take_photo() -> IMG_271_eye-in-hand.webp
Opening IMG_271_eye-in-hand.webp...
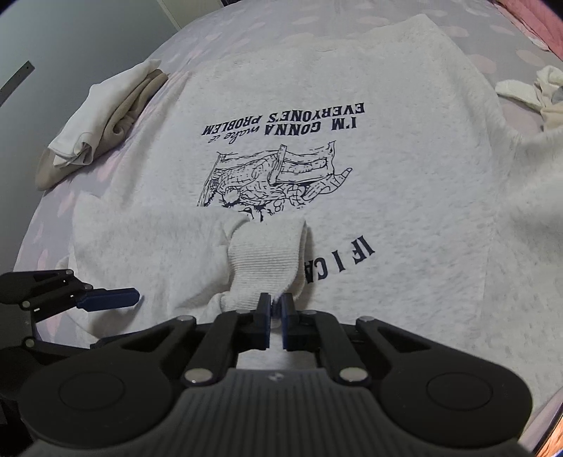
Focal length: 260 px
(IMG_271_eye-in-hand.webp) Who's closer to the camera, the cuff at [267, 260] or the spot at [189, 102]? cuff at [267, 260]
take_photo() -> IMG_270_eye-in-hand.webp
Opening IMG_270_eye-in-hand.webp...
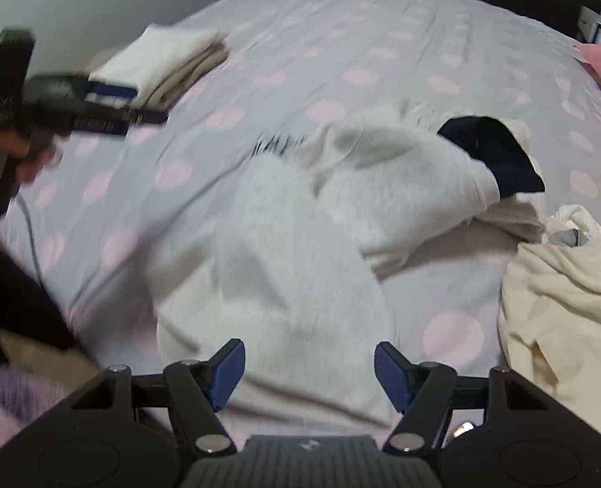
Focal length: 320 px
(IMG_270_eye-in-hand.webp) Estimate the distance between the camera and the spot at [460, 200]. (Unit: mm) 321
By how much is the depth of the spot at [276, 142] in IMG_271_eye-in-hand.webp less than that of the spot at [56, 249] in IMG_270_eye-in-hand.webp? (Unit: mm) 213
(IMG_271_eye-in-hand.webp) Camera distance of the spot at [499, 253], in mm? 132
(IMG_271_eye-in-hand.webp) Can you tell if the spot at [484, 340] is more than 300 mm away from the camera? no
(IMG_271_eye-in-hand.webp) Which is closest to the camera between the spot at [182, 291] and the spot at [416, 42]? spot at [182, 291]
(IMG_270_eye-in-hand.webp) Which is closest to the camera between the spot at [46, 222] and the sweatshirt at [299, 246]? sweatshirt at [299, 246]
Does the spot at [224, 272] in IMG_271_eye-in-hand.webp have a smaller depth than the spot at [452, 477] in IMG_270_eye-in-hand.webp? no
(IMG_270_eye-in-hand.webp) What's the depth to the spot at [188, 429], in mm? 57
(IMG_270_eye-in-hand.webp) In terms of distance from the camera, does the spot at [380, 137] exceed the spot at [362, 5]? no
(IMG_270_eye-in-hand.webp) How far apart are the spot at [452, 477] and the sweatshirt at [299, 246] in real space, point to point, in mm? 294
